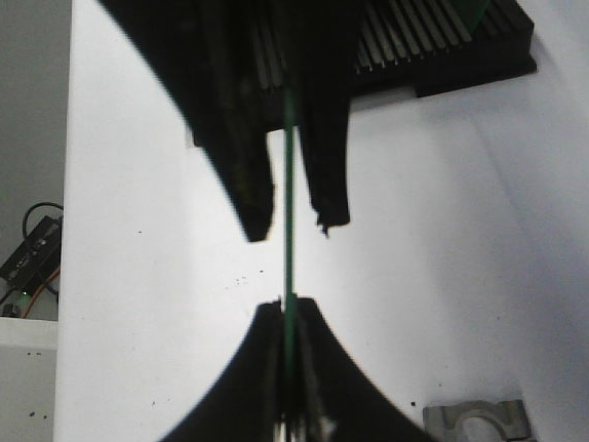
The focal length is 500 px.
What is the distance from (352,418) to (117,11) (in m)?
0.07

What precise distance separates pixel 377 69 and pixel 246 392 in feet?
1.06

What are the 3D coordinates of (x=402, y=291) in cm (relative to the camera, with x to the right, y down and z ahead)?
(6.7, 4.4, 31.6)

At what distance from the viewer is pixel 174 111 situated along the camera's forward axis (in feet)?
1.33

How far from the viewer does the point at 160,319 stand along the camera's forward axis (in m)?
0.33

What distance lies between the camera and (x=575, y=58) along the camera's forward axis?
375 mm

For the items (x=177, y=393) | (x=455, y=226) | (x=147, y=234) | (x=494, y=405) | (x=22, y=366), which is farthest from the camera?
(x=22, y=366)

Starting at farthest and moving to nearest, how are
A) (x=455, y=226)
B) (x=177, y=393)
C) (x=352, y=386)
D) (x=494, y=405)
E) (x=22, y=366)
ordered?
(x=22, y=366), (x=455, y=226), (x=177, y=393), (x=494, y=405), (x=352, y=386)

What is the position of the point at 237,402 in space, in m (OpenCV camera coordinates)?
(-0.008, 0.027, 0.076)

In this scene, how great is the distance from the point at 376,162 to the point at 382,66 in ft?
0.23

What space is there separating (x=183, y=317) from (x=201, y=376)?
4.0 cm

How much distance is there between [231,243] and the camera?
0.35 meters

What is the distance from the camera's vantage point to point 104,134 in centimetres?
40.4

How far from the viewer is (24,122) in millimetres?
1396

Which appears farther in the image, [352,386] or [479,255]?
[479,255]

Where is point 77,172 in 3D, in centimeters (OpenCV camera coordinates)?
(-16.9, -3.8, 39.0)

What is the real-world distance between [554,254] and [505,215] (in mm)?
36

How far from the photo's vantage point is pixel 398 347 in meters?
0.30

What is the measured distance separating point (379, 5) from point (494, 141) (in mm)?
135

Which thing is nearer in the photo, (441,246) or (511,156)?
(441,246)

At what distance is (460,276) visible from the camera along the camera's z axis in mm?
315

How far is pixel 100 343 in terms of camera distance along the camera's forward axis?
325mm

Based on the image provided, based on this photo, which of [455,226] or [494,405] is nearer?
[494,405]
